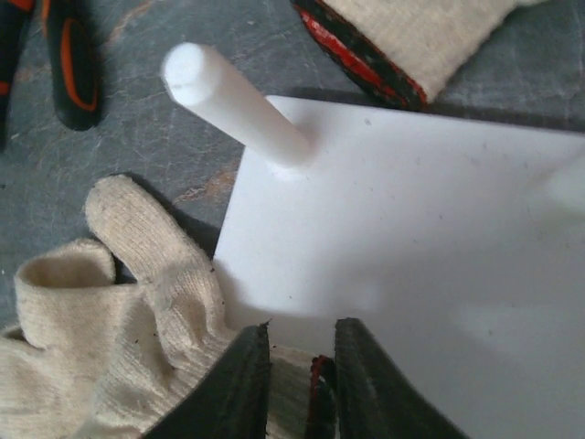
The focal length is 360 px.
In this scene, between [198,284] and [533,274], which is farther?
[198,284]

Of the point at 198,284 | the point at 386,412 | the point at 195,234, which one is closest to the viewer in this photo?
the point at 386,412

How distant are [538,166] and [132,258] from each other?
15.1 cm

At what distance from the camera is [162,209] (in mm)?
158

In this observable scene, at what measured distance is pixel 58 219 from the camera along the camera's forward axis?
0.189 meters

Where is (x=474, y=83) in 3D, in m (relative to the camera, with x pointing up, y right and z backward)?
(0.046, 0.063, -0.120)

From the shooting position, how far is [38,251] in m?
0.191

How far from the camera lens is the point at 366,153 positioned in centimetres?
11.5

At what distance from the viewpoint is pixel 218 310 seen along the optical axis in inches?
4.86

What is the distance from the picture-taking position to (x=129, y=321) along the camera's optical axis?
0.449 feet

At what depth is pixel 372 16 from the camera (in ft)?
0.397

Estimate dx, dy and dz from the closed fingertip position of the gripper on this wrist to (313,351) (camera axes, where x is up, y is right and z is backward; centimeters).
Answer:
(-1.0, 0.7, -2.0)

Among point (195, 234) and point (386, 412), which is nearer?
point (386, 412)

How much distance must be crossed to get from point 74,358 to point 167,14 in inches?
6.56

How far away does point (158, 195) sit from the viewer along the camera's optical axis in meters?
0.165

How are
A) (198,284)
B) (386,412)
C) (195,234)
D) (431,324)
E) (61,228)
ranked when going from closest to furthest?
(386,412) < (431,324) < (198,284) < (195,234) < (61,228)

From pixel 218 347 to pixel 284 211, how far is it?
50 mm

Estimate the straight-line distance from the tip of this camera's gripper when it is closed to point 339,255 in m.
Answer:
0.032

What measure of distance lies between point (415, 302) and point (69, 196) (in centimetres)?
17.9

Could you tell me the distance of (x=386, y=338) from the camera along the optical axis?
0.107 m

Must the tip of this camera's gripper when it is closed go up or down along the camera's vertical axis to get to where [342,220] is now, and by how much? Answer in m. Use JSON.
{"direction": "up", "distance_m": 0.032}

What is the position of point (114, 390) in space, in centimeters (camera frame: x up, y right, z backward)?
(-5.9, -6.0, -12.0)

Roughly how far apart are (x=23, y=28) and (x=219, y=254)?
0.206 m

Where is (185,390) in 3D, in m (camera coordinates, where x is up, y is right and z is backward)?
(-0.055, -0.034, -0.113)

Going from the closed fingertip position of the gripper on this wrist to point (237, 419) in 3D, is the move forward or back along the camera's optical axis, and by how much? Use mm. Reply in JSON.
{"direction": "back", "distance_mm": 36}

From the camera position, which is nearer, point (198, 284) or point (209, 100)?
point (209, 100)

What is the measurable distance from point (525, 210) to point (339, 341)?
0.063 m
